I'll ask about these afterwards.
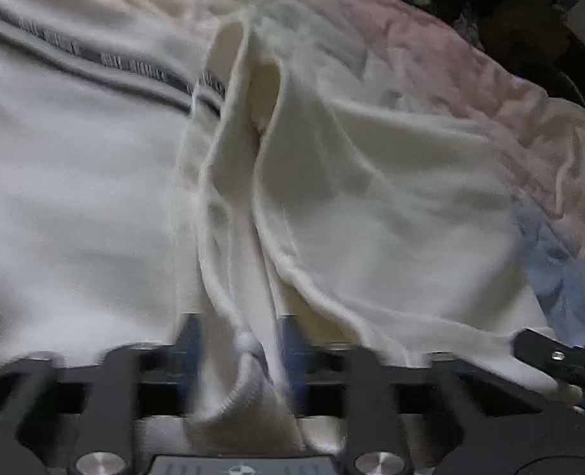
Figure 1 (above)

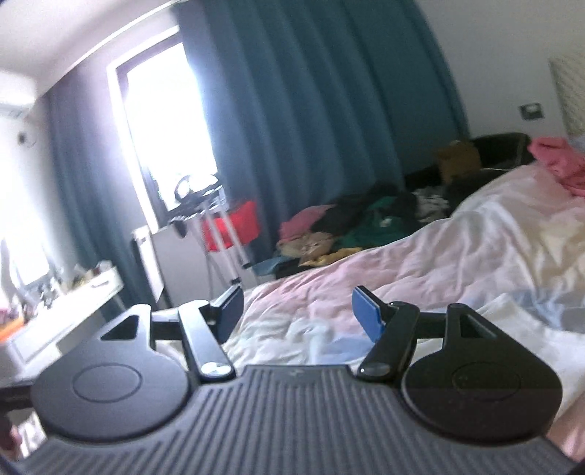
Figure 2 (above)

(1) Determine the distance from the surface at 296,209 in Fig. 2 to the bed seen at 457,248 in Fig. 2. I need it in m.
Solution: 1.303
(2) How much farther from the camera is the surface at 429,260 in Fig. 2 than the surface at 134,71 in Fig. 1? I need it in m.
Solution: 0.290
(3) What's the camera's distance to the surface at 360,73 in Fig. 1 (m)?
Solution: 0.458
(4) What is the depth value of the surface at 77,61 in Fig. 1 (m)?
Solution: 0.237
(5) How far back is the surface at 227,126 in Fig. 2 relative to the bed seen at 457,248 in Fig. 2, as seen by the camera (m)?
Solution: 1.147
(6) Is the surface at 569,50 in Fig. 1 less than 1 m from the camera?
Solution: no
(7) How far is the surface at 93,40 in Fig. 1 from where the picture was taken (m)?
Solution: 0.251
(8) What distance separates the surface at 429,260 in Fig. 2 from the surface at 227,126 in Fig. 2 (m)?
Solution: 1.572
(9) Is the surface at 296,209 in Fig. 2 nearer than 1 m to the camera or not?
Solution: no
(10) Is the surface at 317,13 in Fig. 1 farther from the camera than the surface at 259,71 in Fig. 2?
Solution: no
